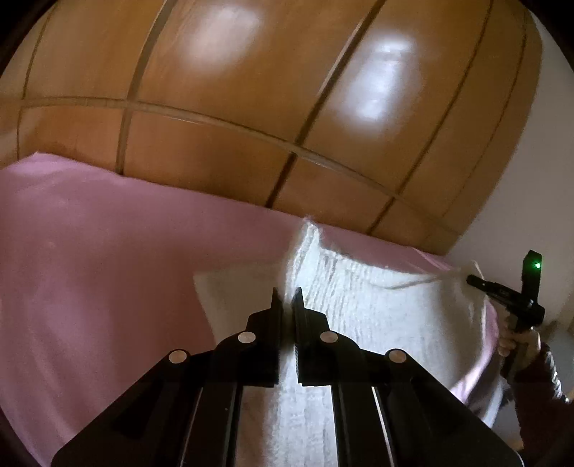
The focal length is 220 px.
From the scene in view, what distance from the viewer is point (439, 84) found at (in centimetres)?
41.1

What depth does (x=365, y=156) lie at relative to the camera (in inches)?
21.10

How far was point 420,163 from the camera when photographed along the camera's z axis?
0.60 meters

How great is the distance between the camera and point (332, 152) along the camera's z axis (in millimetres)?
507

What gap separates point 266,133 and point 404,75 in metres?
0.39

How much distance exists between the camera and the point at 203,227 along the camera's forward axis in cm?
36.8

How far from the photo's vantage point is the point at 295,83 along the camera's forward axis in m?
0.37

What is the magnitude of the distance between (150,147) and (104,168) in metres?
0.13

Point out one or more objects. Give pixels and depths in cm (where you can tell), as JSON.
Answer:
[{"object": "white knitted garment", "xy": [377, 305]}, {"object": "glossy wooden wardrobe", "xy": [287, 90], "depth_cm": 38.0}, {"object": "pink bed sheet", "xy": [108, 252], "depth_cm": 23.0}, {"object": "white wall", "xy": [538, 180]}]

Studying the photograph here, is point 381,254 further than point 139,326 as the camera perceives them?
Yes

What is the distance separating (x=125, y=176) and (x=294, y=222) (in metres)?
0.42

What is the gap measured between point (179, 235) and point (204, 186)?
189 millimetres

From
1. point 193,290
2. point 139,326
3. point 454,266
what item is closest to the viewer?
point 139,326

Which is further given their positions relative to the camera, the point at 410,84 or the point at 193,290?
the point at 410,84

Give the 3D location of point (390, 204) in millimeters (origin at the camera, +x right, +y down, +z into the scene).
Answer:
(349, -116, 683)

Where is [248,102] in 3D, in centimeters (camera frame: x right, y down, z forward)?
(-7.7, -27.3, 37.9)

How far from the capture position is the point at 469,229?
104.5cm

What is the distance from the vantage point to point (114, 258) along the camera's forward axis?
22.9 cm
